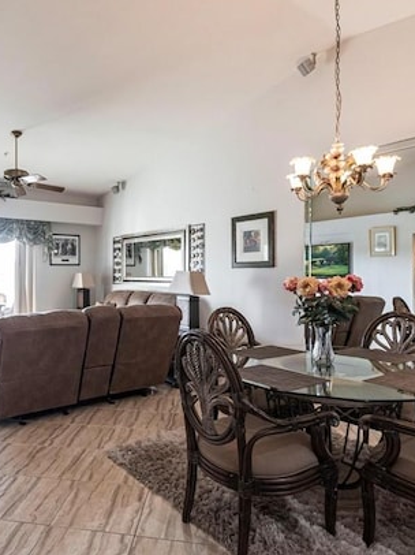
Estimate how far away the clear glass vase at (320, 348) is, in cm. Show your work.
Opposite edges: (321, 325), (323, 371)
Physical size ≈ 26.8 cm
Size in the image = √((323 - 321)² + (371 - 325)²) = 46 px
Focal length ≈ 420 px
Distance from the camera = focal length · physical size / size in the image = 420 · 26.8 / 46 = 244.7 cm
